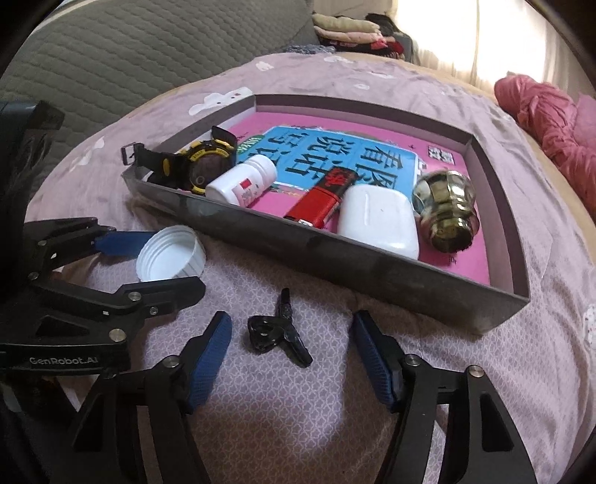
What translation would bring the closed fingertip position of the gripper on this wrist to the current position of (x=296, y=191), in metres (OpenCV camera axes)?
(0.001, -0.082, 0.031)

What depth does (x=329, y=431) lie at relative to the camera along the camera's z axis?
7.8cm

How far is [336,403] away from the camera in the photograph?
8.7 cm

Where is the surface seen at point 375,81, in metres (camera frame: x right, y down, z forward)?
(0.196, -0.419, 0.412)

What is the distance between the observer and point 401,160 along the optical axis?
185mm

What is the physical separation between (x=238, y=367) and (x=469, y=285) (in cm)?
11.2

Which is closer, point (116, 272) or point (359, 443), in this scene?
point (359, 443)

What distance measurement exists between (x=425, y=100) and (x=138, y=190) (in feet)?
1.70

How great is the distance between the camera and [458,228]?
0.10 m

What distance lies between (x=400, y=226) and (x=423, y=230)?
17 mm

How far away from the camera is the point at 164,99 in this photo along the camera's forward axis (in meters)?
0.41

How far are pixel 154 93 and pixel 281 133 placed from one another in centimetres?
68.7

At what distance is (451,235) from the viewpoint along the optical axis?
99 millimetres

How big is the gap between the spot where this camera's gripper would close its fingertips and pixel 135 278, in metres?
0.11

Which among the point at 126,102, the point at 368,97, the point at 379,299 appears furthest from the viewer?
the point at 126,102

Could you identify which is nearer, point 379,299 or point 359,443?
point 359,443

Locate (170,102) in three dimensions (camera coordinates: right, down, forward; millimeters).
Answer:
(-287, -353, 389)

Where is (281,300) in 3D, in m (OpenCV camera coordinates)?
(-0.007, 0.023, 0.118)

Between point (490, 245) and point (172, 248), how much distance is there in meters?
0.22

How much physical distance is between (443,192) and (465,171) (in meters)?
0.13

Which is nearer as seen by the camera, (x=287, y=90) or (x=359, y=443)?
(x=359, y=443)

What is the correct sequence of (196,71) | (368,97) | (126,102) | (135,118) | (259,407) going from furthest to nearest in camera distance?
(196,71)
(126,102)
(135,118)
(368,97)
(259,407)

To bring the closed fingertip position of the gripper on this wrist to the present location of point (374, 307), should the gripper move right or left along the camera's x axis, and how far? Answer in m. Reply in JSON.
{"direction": "right", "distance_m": 0.039}

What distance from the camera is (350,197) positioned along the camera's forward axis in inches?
4.90

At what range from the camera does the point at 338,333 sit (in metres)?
0.11

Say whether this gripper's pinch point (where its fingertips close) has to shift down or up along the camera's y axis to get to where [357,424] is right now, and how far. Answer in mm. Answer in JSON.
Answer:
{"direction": "down", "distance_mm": 39}

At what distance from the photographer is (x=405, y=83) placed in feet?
1.37
